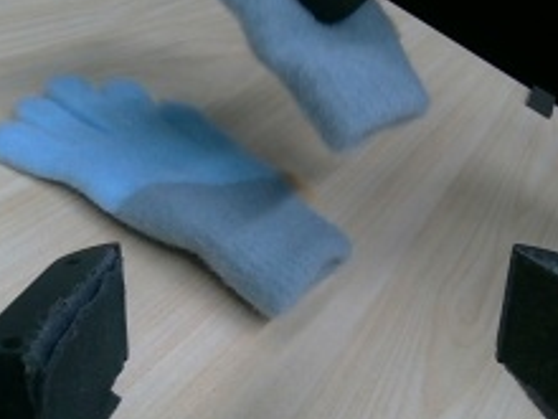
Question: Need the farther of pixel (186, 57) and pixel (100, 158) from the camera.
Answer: pixel (186, 57)

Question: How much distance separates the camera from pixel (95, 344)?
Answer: 3.3 inches

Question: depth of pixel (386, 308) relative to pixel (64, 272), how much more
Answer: 5.0 inches

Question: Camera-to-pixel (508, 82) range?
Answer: 17.7 inches

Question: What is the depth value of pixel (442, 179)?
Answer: 11.8 inches

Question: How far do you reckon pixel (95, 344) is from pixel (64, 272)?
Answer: 0.5 inches

